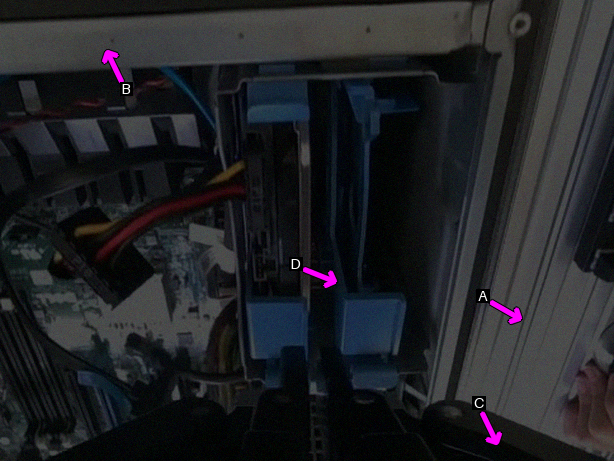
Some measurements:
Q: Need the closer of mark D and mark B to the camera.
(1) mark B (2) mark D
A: 1
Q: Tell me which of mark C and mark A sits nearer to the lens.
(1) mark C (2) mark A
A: 1
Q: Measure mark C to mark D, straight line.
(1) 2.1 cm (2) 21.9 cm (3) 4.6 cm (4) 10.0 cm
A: 4
